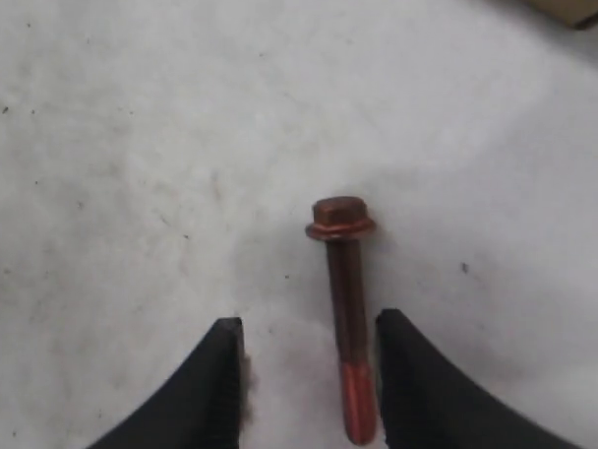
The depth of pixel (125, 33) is 153 mm.
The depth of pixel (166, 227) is 159 mm.
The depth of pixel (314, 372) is 160 mm.
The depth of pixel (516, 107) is 146 mm.
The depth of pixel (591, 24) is 140 mm.
